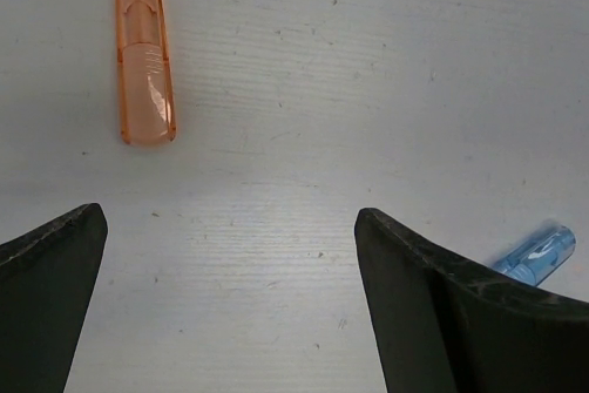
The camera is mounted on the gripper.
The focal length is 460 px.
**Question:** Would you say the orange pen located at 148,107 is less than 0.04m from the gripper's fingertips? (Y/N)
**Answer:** N.

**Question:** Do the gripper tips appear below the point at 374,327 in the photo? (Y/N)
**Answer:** N.

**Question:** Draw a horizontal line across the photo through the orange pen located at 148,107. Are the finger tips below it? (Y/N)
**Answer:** Y.

